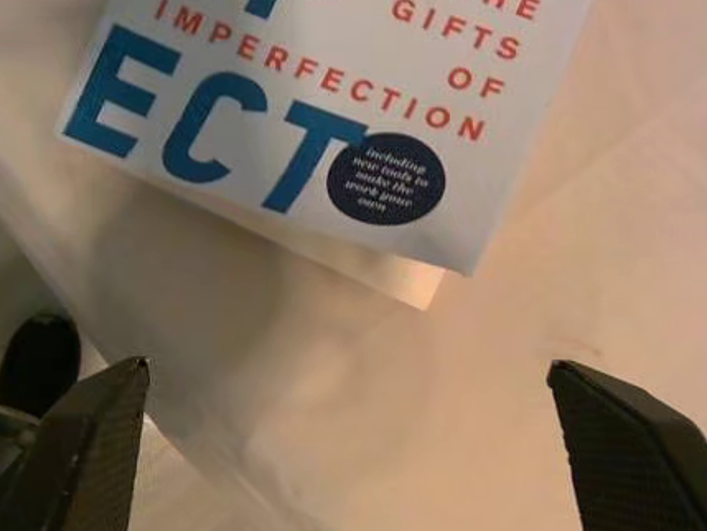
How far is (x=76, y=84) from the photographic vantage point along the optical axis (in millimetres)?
187

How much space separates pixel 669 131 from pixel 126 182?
0.596 ft

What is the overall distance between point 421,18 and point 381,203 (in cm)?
5.2

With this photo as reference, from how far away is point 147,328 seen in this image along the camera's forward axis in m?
0.196

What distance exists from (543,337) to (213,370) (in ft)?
0.355

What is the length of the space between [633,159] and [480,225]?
77 mm

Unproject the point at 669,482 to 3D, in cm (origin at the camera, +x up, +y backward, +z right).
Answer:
(-2.5, -8.0, 3.7)

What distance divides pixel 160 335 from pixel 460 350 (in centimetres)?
9.5

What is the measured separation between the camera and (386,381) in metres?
0.212

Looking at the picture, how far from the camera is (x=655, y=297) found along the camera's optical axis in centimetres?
23.7

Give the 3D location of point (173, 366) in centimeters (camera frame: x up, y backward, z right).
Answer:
(-3.1, -19.9, -5.5)

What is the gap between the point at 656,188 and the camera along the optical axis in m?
0.238

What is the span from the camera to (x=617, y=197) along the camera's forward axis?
0.234m

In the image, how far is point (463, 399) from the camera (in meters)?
0.219

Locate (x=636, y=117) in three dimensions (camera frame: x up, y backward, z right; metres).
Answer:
(0.049, -0.236, 0.095)

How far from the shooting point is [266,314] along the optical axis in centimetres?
20.1

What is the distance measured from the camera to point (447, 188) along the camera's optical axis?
7.43 inches

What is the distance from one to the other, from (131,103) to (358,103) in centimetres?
6.4
